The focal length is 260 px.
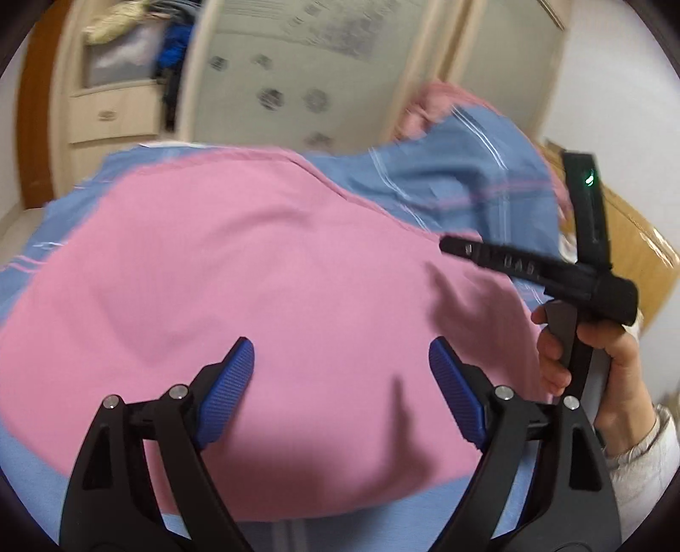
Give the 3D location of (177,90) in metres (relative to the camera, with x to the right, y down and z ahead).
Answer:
(-0.546, -0.603, 0.587)

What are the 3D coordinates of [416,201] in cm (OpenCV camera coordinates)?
(19.2, -17.5, 62.7)

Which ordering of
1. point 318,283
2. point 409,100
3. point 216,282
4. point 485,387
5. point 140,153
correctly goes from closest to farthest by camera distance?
point 485,387, point 216,282, point 318,283, point 140,153, point 409,100

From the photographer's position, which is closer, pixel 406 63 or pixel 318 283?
pixel 318 283

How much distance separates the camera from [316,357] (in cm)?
14.4

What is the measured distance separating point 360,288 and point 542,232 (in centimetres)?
70.3

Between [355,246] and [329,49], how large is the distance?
85.7 centimetres

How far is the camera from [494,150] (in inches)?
21.26

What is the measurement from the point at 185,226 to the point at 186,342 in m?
0.087

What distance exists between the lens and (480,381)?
7.8cm

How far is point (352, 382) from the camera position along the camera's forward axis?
14.0 cm

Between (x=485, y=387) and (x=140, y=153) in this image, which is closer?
(x=485, y=387)

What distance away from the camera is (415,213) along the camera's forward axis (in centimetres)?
61.8

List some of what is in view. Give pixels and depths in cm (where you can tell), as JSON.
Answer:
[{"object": "large pink garment", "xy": [272, 272], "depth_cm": 17.0}, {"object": "frosted sliding door", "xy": [323, 77], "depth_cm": 72.6}, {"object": "blue striped bedspread", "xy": [446, 183], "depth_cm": 61.5}, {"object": "cardboard box", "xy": [629, 238]}]

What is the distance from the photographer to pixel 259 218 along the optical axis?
193mm

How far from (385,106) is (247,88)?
52.4 centimetres

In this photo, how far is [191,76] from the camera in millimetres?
556

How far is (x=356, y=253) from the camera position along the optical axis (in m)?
0.215
